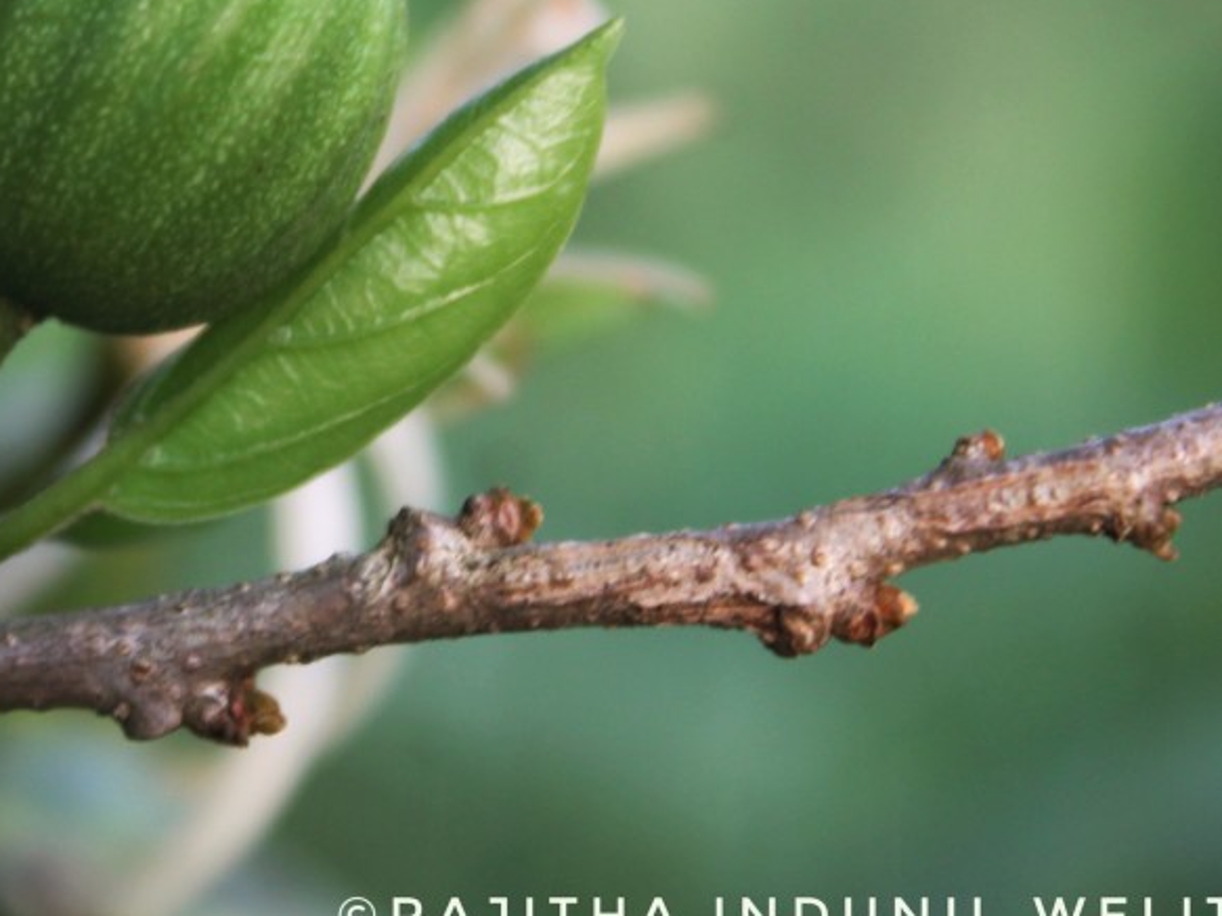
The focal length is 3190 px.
- Depth to the green glossy leaf at [376, 304], please. Round it. Say it as you would aloud.
- Twelve centimetres
- What distance is the green unripe fruit at [175, 36] from the camera at? Round it. Say it as you would aloud.
- Twelve centimetres
- I'm wondering how far the point at [302, 422] is from the green unripe fruit at [175, 36]. Round it. Say it as you would aloud.
- Two centimetres
- The point at [772, 569] to the point at [307, 313], how far? Round it. Say it as you would aloud.
- Two centimetres
- Along the viewing direction, how far away is the point at [772, 569]? Round it. Say it as you would aloud.
- Twelve centimetres
- I'd like the distance from the camera to the point at [307, 313]. Round it. Say it as you would aloud.
- Thirteen centimetres
- What is the distance between the camera and the point at [302, 422]? Round it. Say it as you would aloud.
- Thirteen centimetres
